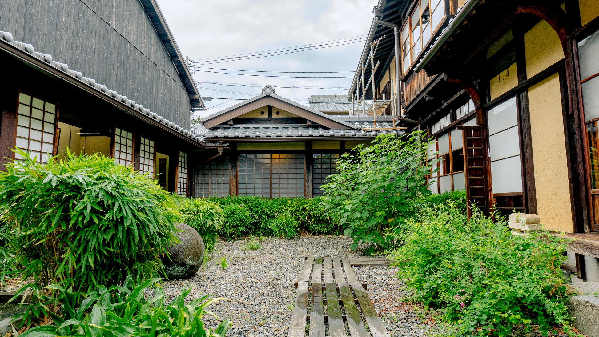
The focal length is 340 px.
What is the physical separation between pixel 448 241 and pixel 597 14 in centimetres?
277

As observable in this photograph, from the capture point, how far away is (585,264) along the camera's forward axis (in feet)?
10.8

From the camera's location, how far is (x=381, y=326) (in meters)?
2.61

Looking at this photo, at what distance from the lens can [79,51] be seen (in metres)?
8.27

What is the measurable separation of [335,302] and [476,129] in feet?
14.9

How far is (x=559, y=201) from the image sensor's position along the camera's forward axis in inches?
165

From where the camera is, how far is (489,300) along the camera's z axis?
8.53 feet

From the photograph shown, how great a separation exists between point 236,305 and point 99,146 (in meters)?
10.2

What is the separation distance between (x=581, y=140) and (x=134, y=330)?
4499 millimetres

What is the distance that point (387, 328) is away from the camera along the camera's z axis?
2.97 metres

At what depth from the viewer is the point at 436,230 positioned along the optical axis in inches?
139

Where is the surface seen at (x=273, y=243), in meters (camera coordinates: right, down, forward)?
(-0.63, 1.84, 8.50)

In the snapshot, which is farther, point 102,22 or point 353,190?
point 102,22

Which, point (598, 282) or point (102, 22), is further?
point (102, 22)

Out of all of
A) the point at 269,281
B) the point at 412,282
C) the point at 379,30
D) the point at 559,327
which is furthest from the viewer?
the point at 379,30

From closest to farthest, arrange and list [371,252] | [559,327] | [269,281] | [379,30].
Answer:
1. [559,327]
2. [269,281]
3. [371,252]
4. [379,30]

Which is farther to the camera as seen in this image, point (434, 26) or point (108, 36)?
point (108, 36)

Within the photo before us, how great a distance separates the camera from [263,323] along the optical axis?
10.3ft

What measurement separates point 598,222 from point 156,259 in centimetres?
443

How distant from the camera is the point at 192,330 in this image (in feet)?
7.27

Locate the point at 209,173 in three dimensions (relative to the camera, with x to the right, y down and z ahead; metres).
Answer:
(-3.11, 0.17, 12.03)

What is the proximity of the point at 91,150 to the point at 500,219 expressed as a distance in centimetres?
1202

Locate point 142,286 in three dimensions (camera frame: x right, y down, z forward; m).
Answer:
(-1.21, 0.91, 2.71)
